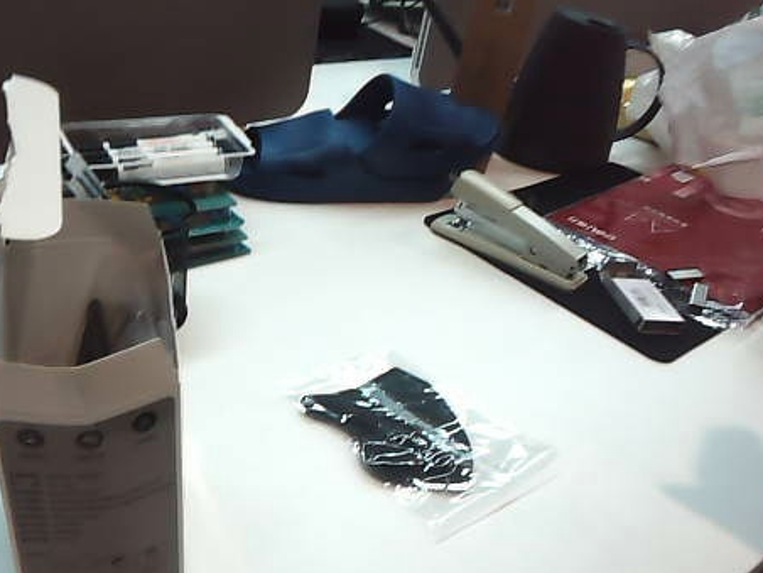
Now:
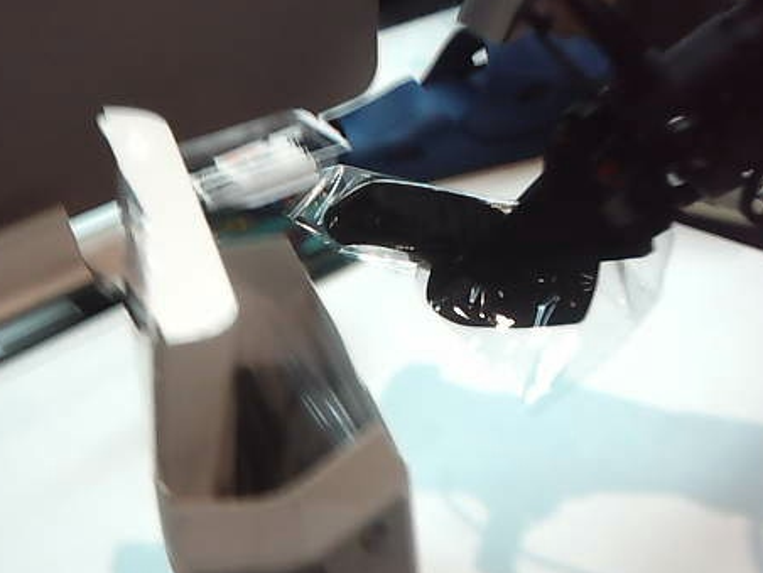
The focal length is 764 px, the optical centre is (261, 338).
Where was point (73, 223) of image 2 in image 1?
out of view
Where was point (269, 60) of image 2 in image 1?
[208, 64]
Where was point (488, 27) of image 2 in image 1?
moved
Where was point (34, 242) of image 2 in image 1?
out of view
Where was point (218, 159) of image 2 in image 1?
[140, 142]
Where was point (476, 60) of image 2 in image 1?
[387, 105]
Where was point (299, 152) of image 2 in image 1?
[213, 151]
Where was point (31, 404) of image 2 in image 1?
out of view
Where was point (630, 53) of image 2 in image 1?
moved
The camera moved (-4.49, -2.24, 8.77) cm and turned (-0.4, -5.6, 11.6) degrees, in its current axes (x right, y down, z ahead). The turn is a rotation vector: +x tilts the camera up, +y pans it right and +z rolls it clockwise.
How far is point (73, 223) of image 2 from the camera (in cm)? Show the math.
Same point in image 1: out of view, so can't triangulate
Estimated depth ≈ 74.5 cm
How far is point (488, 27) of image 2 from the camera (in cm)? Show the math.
Same point in image 1: it moved, so can't triangulate
Estimated depth ≈ 31.5 cm
